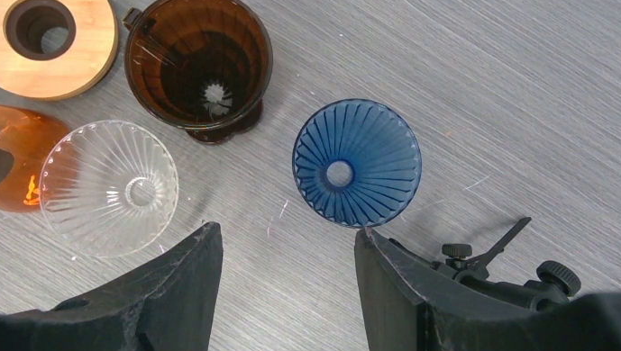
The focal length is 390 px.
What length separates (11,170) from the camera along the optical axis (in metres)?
0.27

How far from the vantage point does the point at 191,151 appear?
0.35m

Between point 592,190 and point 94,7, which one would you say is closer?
point 94,7

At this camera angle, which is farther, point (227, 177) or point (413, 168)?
point (227, 177)

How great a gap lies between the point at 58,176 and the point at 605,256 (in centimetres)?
48.5

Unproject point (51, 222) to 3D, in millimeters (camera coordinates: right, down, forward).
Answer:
(-180, 33, 261)

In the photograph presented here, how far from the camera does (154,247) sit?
0.34 m

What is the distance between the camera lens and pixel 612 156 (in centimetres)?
39.4

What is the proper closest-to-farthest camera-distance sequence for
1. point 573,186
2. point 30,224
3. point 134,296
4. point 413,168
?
point 134,296, point 413,168, point 30,224, point 573,186

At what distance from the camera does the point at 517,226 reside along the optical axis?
36.7cm

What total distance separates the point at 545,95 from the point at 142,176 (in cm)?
39.2

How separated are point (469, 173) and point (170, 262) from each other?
33.4 cm

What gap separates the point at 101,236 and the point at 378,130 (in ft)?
0.82

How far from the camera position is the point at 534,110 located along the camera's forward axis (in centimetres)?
39.1

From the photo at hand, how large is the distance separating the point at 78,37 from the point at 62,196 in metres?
0.14

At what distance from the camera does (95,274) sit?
331 millimetres

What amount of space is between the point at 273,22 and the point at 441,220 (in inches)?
9.71

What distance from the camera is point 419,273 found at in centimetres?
9.7

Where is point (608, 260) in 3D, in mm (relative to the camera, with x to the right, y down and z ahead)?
(288, 82, 381)

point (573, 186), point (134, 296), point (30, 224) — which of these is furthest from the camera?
point (573, 186)

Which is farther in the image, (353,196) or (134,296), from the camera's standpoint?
(353,196)

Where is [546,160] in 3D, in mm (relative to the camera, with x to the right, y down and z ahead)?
(230, -14, 387)

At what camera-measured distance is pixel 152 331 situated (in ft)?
0.25
